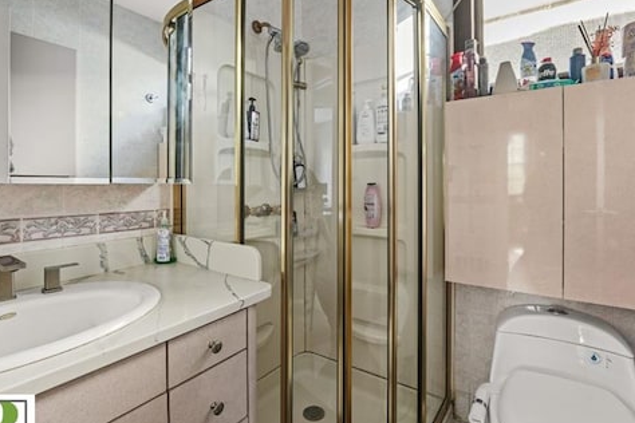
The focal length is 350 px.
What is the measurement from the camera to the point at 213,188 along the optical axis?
55.7 inches

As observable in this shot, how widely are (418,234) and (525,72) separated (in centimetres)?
81

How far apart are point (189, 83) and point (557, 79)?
4.78 feet

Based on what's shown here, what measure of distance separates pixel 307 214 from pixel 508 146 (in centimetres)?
83

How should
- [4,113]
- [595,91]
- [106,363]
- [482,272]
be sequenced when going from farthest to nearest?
[482,272] > [595,91] > [4,113] > [106,363]

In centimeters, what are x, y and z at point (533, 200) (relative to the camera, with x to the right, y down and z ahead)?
(82, -5, 135)

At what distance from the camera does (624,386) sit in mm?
1225

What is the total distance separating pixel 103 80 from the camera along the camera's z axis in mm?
1148

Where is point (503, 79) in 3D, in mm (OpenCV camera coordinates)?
(761, -546, 1435)

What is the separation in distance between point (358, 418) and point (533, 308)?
2.73 ft

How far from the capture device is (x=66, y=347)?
2.33 feet

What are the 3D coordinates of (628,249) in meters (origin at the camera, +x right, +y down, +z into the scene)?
(1.03, 0.12, 1.20)

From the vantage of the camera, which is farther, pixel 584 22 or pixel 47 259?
pixel 584 22

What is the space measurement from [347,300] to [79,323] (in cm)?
85

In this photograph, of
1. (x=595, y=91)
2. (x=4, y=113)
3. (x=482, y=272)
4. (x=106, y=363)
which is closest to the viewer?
(x=106, y=363)

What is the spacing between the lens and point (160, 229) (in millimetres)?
1416

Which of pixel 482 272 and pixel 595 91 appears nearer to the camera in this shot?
pixel 595 91

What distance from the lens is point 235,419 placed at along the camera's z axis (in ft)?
3.46

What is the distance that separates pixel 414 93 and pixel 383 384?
117cm

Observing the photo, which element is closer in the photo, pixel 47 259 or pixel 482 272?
pixel 47 259

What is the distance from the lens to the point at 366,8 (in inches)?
49.7

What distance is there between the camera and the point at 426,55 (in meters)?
1.45

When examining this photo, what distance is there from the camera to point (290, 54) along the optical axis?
1226 mm
